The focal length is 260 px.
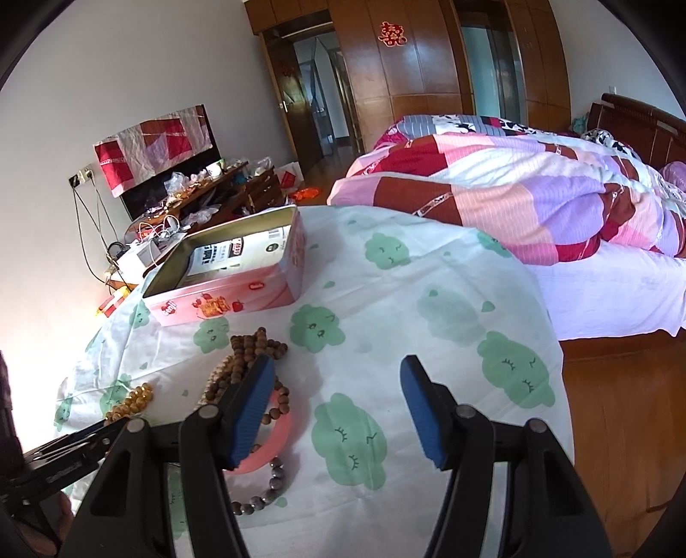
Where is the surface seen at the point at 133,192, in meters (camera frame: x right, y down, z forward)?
(-1.168, -0.580, 1.111)

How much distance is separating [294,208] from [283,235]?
2.13 inches

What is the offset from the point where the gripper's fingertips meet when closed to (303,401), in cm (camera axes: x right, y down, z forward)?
(-2.4, 4.2, 4.9)

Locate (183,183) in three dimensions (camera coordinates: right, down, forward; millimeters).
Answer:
(-886, -638, 1262)

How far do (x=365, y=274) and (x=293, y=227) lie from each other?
0.10m

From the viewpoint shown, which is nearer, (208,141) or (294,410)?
(294,410)

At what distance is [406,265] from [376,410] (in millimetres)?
151

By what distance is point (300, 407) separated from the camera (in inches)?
6.86

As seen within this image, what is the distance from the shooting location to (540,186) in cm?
38.8

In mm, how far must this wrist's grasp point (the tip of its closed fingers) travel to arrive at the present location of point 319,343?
87

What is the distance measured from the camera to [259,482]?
133 millimetres

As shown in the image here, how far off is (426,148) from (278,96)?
279.5cm

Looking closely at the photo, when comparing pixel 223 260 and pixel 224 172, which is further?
pixel 224 172

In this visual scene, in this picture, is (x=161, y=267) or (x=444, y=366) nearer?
(x=444, y=366)

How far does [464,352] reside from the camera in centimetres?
16.9

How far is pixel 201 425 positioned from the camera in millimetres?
65

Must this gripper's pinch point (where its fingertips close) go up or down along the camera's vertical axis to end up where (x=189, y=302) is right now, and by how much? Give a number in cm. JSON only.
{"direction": "up", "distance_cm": 2.5}

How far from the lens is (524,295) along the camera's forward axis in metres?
0.19

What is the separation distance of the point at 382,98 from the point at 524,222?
9.098ft

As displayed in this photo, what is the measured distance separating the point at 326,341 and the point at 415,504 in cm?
14.4

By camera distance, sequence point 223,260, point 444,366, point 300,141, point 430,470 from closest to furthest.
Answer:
point 430,470 < point 444,366 < point 223,260 < point 300,141

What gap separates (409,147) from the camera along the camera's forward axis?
2.408 ft

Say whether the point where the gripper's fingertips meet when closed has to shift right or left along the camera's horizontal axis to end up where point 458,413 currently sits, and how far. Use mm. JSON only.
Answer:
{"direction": "right", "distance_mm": 39}

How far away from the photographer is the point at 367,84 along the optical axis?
2234mm

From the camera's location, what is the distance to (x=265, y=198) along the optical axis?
190.5 cm

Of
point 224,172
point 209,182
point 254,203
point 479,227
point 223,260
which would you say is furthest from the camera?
point 254,203

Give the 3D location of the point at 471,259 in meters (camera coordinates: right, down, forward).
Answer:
(0.137, -0.034, 0.238)
